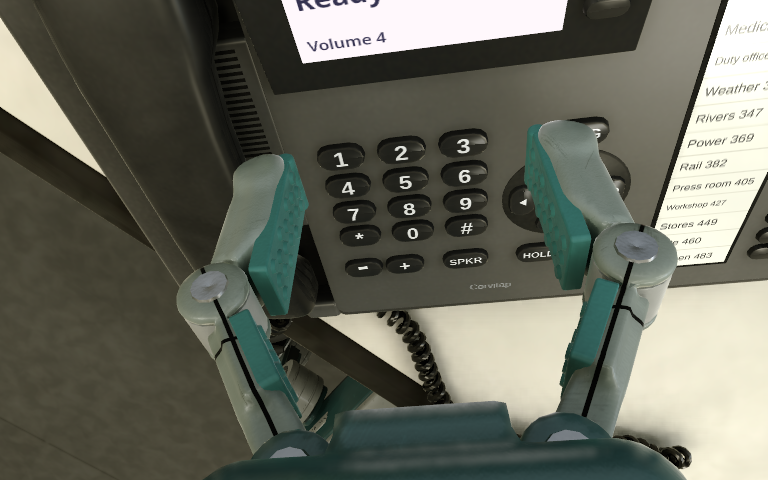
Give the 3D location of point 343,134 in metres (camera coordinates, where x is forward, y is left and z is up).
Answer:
(0.208, 0.015, 0.040)

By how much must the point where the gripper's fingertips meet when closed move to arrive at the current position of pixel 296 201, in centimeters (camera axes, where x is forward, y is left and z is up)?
(0.3, 2.6, -0.3)

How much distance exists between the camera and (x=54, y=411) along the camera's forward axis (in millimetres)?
1380

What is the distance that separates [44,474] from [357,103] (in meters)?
1.72

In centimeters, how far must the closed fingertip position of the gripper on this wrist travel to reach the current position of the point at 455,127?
9.4

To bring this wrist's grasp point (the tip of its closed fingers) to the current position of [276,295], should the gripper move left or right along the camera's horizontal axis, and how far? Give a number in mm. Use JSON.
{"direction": "left", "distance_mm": 27}

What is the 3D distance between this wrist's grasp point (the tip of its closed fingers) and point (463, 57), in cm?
8.1

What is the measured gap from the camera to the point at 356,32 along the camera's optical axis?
0.17 m

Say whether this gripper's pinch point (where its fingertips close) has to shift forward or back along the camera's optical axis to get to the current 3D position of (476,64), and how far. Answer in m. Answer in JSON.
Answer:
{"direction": "forward", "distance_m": 0.064}

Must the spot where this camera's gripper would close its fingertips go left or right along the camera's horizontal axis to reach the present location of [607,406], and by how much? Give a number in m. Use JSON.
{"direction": "right", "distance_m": 0.025}

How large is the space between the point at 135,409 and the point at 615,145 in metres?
1.43

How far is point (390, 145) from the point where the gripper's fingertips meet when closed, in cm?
9.2

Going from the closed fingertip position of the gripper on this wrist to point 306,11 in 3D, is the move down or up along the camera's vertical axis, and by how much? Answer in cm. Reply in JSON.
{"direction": "up", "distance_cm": 5.6}

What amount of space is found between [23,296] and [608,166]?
1374mm

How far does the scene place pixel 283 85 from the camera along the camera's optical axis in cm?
18.9

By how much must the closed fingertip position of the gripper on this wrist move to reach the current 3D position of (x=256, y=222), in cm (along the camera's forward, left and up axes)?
(-1.4, 3.1, -0.9)

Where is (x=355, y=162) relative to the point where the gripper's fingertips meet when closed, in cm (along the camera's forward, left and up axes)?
(9.5, 1.7, 1.8)

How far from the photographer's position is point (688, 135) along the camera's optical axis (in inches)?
8.18

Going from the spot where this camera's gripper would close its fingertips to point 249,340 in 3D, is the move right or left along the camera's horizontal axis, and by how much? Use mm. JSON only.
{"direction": "left", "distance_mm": 28}

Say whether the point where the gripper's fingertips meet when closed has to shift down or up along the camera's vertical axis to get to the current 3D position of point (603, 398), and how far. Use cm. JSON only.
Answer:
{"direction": "down", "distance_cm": 3.5}
